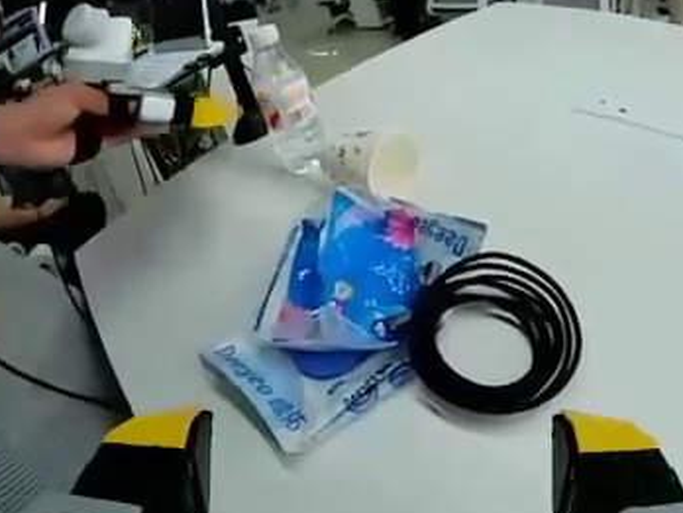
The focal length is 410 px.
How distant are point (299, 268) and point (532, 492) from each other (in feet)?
0.757

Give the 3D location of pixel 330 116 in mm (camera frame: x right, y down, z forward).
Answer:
(-18, -206, 591)

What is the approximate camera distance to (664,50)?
1.709ft

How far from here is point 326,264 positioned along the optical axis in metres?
0.311

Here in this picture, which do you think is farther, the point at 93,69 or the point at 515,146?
the point at 515,146

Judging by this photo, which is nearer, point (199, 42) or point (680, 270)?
point (680, 270)

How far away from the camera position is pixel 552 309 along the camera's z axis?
241 millimetres

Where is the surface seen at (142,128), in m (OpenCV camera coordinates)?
(-0.196, -0.119, 0.356)

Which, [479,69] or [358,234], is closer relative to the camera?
[358,234]

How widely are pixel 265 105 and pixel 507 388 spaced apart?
1.197 feet

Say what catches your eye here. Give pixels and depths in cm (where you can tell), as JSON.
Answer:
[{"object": "cable", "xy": [493, 329]}, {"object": "bottle", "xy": [285, 107], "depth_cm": 42.2}, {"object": "packets", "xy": [348, 295], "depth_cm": 29.6}]

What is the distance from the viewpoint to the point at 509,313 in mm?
269

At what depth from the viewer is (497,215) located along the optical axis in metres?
0.346

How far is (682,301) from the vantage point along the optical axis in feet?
0.734

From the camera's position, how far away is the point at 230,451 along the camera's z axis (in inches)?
9.91

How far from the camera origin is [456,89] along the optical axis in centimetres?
55.8

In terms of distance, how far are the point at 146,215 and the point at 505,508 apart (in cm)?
53.5

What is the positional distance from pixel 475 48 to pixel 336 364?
666 millimetres
